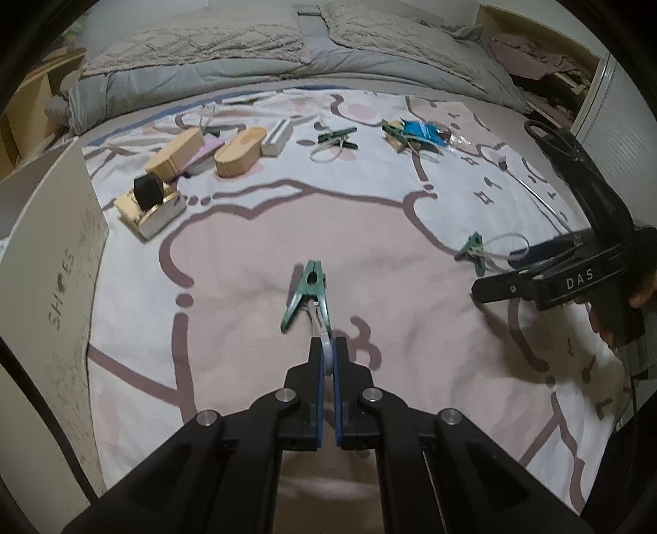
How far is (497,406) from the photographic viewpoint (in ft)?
0.43

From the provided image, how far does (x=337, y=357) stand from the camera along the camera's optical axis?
4.10 inches

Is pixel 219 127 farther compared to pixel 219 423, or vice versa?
pixel 219 127

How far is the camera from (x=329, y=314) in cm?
16.8

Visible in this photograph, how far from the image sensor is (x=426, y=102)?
1.445 ft

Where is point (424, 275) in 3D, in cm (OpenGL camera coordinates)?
(7.9, 0.4, -19.1)

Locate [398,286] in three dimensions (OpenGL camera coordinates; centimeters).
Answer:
(5.4, -0.4, -18.3)

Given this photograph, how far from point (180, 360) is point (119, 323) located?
0.07 metres

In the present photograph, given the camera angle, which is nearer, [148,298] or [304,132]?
[148,298]

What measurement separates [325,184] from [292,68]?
59.1cm

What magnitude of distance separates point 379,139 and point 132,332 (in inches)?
14.98

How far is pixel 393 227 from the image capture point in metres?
0.22

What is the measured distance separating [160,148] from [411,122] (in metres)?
0.38

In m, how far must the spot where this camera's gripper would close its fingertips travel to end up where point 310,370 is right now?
0.04

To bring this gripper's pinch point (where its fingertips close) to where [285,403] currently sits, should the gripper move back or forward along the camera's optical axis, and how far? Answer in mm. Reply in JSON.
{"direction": "back", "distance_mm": 58}

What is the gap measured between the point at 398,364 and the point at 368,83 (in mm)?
793

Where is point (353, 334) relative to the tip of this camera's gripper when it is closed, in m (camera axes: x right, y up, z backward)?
(0.018, 0.000, -0.030)

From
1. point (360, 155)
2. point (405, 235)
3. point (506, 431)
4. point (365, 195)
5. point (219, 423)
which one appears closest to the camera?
point (219, 423)

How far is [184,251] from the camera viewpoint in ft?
0.61

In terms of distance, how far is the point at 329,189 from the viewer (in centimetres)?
24.1

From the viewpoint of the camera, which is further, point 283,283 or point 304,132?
point 304,132

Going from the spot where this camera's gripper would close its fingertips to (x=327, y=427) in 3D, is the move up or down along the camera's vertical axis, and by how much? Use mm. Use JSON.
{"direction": "down", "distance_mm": 44}

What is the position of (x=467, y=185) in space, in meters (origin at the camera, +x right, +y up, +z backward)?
(0.192, 0.130, -0.286)

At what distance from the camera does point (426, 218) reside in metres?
0.23

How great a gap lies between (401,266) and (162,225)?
22.0cm

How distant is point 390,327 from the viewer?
0.539 feet

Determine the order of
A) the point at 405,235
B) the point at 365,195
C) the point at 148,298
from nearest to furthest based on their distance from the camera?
the point at 148,298 < the point at 405,235 < the point at 365,195
